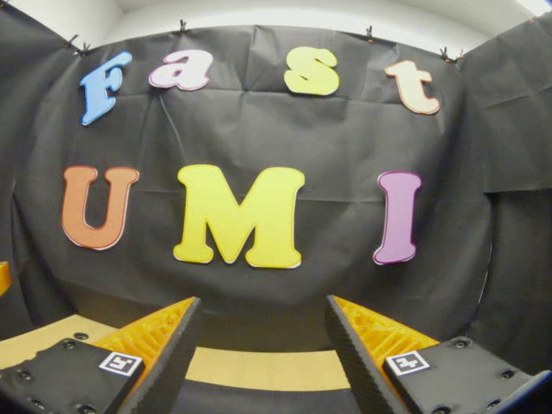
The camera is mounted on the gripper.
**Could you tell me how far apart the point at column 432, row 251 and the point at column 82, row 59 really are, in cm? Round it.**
189 cm

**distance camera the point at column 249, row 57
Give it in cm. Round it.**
85 cm

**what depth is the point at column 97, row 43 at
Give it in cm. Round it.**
85 cm

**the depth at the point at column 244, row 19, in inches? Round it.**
39 in

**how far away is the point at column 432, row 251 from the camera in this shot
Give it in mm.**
845 mm

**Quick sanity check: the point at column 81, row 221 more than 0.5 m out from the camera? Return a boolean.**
true

